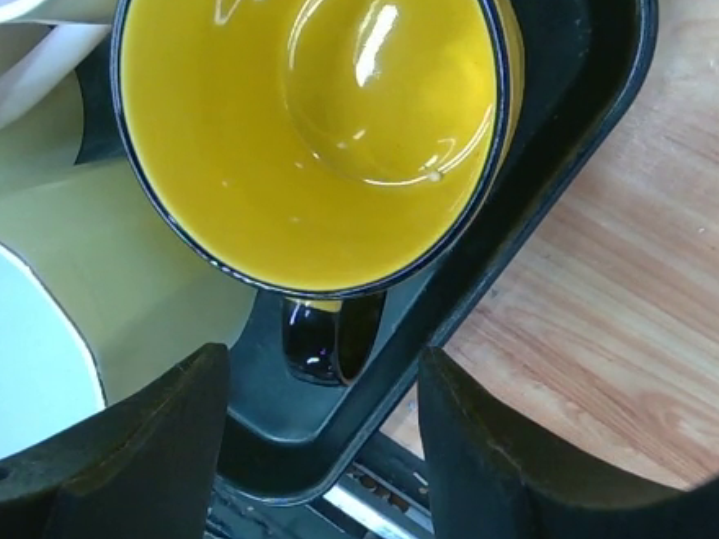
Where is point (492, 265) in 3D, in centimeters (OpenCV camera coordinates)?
(4.0, -0.1, 19.3)

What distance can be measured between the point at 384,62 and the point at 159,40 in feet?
0.26

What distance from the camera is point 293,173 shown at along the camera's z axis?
18.7 cm

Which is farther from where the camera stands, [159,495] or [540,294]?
[540,294]

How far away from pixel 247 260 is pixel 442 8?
0.323 ft

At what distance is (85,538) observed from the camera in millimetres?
69

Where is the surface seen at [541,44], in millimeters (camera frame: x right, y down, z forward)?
(54, -67, 191)

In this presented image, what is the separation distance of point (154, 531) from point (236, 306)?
0.377 ft

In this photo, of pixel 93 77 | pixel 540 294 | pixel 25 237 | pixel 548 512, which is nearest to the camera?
pixel 548 512

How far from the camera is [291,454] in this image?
0.27 meters

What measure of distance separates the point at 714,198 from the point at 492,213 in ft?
0.21

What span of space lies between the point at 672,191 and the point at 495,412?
12.7 centimetres

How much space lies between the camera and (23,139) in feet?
0.72

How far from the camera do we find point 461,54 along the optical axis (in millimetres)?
192

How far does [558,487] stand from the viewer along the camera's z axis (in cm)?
6.9

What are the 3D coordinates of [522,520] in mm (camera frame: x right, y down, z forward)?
(16, 25, 63)

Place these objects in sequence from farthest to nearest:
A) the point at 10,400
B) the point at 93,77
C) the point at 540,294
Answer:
the point at 93,77 > the point at 540,294 > the point at 10,400

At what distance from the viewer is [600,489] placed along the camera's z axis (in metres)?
0.07

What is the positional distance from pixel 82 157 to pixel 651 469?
247 millimetres

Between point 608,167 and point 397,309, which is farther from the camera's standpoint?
point 397,309

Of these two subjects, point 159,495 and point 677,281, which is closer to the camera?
point 159,495

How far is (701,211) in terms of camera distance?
193 mm

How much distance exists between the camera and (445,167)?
0.20 metres
